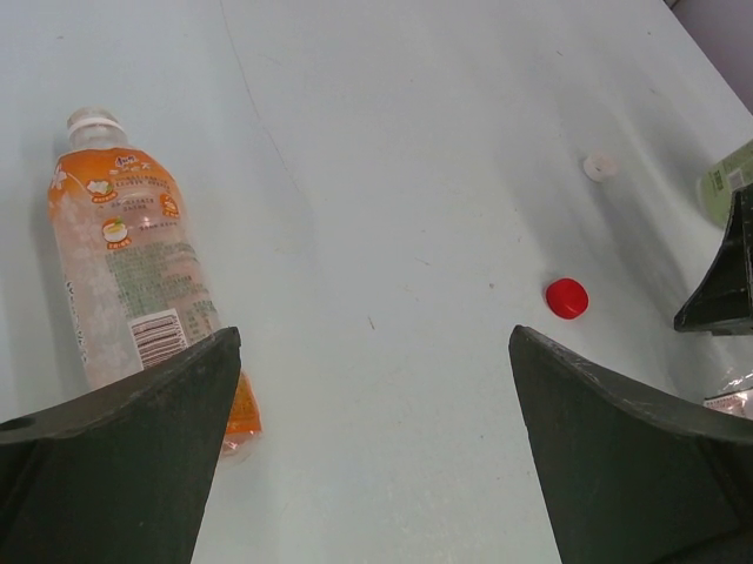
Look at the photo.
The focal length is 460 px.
To be level with the white cap at (87, 116), the gripper must still advance 16.5 cm.
The left-right offset of the white cap at (87, 116) with respect to the end effector is 16.9 cm to the left.
Lining my fingers up with the red cap at (566, 294) takes a sideways move of 14.7 cm to the right.
